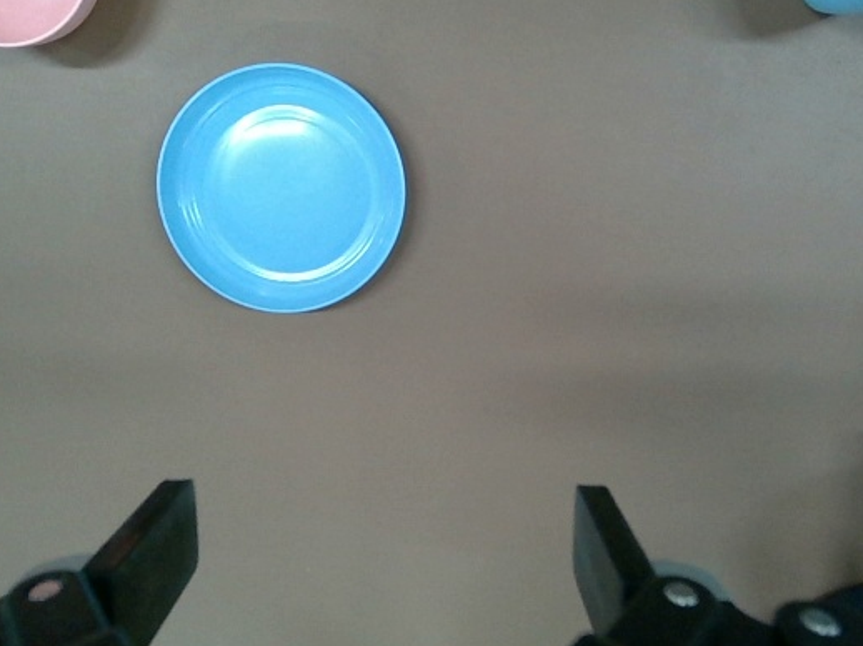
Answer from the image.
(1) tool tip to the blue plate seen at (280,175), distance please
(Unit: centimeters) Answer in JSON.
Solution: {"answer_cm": 41.1}
